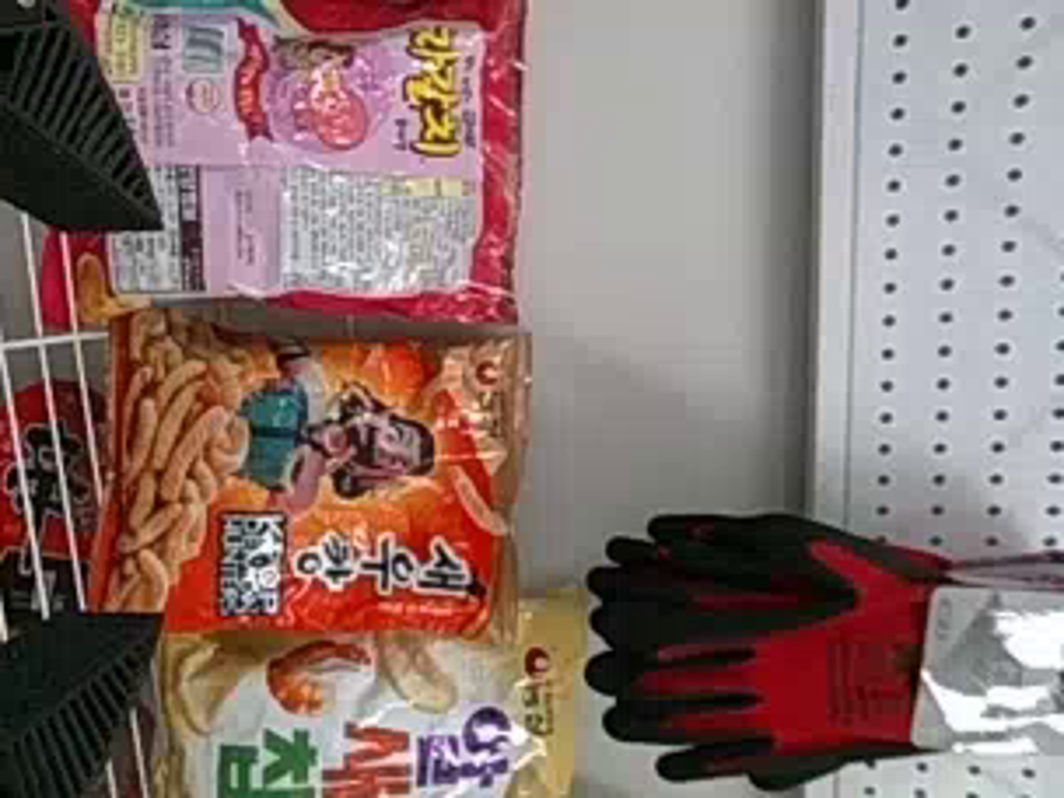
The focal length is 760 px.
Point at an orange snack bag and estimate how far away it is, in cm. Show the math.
Position in the image: (320, 460)
Opposite edges: (112, 468), (513, 499)
Size in pixels = √((513 - 112)² + (499 - 468)²) = 402 px
Real size ≈ 20.2 cm
Distance from the camera = focal length × real size / size in pixels = 760 × 20.2 / 402 = 38.2 cm
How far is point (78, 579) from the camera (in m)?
0.40
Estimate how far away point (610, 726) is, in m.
0.35
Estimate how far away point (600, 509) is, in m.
0.44
